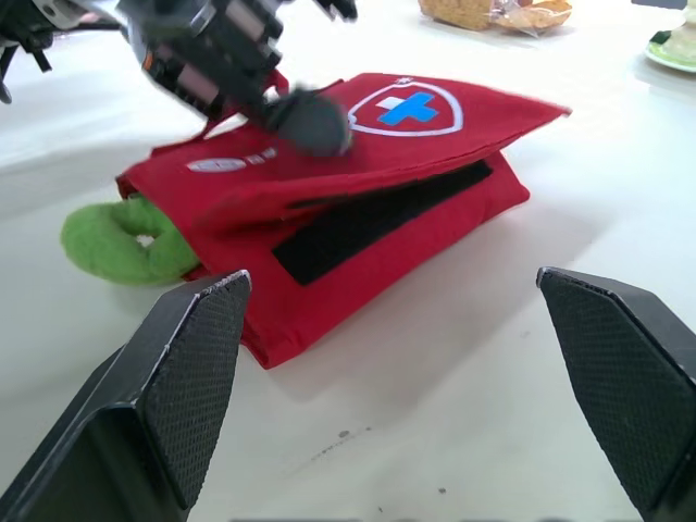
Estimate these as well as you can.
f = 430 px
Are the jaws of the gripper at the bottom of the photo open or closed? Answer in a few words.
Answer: They are open.
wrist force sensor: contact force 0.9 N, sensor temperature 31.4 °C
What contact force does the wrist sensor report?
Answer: The wrist sensor reports a contact force of 0.9 N.
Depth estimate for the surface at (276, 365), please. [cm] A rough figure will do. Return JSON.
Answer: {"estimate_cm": 17}
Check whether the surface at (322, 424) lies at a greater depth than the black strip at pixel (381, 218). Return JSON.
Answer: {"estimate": false}
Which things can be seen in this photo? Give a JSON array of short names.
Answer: ["red pouch", "green plush object", "black gripper jaws", "another robot arm or gripper", "clear bag of tan food-like items", "plate with something pale on it", "white table"]
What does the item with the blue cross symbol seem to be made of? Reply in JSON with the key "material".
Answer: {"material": "fabric"}
